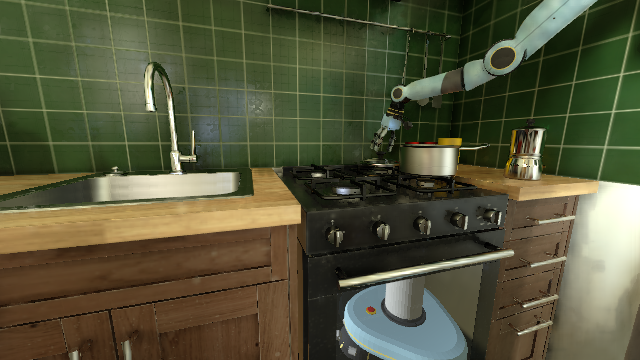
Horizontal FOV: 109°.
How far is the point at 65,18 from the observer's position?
75.9 centimetres

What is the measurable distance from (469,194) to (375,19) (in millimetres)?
904

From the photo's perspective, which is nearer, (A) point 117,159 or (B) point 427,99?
(A) point 117,159

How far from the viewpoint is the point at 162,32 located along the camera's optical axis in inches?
33.10

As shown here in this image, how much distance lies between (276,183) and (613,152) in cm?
105.7

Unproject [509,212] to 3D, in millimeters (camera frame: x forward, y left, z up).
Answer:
(707, -584, -100)

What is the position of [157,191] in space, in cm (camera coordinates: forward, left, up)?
(81.8, 57.9, -4.1)

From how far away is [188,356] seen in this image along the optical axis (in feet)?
1.625

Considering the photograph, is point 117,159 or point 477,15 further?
point 477,15

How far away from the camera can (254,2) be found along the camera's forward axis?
91.0 centimetres

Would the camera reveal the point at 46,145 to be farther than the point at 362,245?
Yes

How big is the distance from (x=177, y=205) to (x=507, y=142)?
4.146 ft

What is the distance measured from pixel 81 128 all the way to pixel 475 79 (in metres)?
1.343

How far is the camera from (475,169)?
40.40 inches

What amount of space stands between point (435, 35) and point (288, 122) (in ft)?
2.780

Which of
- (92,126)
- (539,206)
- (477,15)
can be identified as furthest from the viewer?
(477,15)

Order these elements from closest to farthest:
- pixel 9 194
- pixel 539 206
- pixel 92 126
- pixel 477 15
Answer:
pixel 9 194
pixel 539 206
pixel 92 126
pixel 477 15

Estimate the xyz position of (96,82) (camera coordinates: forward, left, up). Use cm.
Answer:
(81.0, 78.9, 34.4)

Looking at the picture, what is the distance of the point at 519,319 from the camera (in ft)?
2.689

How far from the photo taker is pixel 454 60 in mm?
1228

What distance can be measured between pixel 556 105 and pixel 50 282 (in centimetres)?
148.9

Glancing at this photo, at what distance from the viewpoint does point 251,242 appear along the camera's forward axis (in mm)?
493

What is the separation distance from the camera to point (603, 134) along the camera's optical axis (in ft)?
2.429
